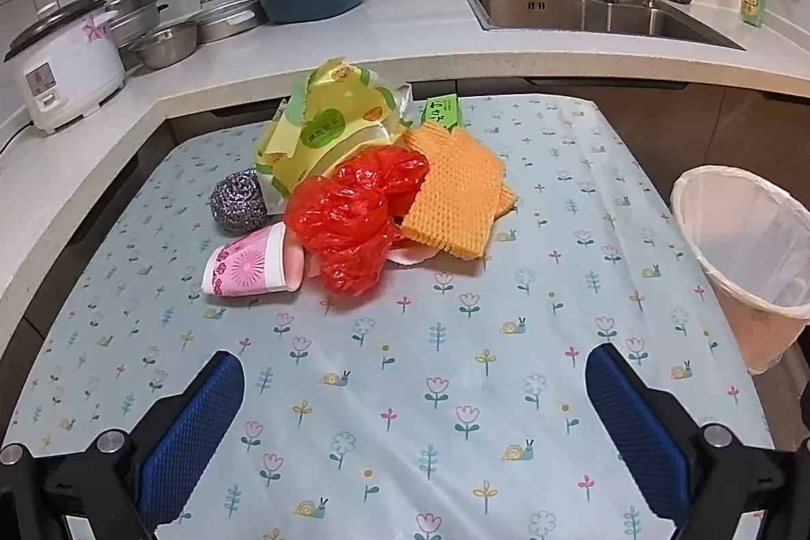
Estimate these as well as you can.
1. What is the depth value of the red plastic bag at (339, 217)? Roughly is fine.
about 31 cm
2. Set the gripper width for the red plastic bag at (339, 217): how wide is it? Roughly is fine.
about 9 cm
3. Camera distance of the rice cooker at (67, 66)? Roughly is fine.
about 55 cm
